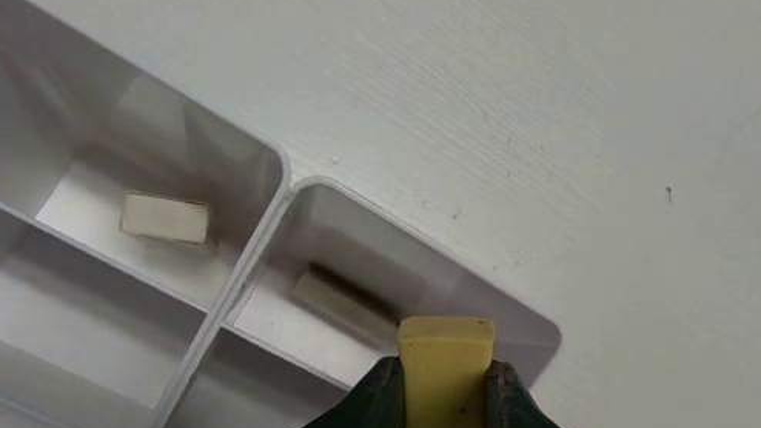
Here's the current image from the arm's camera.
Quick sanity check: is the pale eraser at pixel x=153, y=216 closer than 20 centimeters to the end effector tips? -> Yes
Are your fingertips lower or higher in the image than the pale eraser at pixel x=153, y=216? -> Lower
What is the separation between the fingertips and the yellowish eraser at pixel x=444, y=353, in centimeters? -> About 1.3 centimeters
